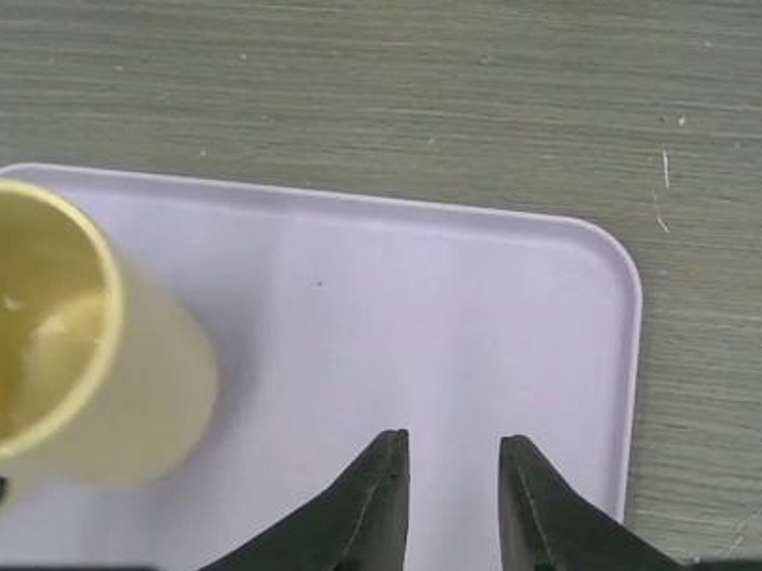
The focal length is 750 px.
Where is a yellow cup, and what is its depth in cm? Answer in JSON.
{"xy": [29, 358], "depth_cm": 25.8}
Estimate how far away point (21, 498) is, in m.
0.310
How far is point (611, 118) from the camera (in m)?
0.335
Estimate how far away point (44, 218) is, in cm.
22.4
